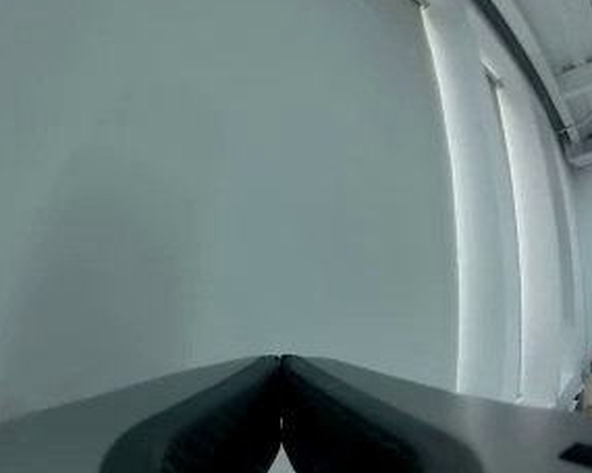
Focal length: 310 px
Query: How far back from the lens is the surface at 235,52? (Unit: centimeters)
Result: about 63 centimeters
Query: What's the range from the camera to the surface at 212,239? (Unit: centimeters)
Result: about 56 centimeters
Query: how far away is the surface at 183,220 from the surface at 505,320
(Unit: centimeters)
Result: about 115 centimeters
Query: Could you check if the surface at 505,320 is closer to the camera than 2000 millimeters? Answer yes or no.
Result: yes
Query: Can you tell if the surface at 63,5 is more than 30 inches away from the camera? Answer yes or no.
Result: no
